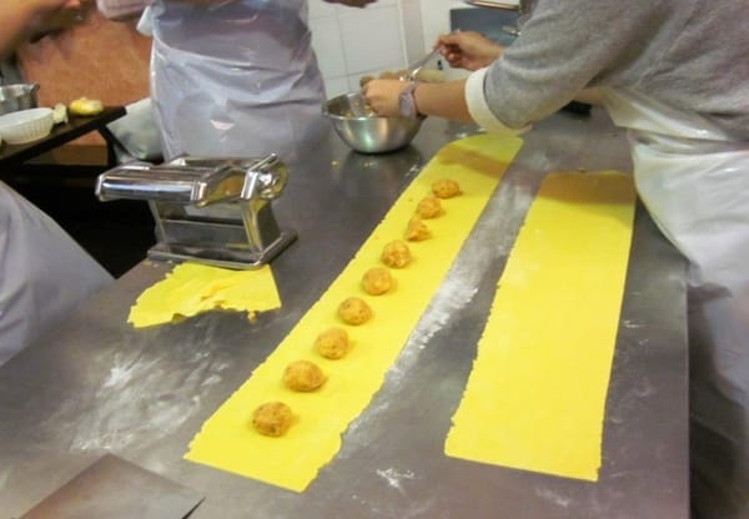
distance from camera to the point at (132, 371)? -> 3.8 feet
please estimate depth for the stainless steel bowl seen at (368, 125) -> 5.3 feet
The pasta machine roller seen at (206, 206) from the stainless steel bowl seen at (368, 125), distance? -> 1.3 feet
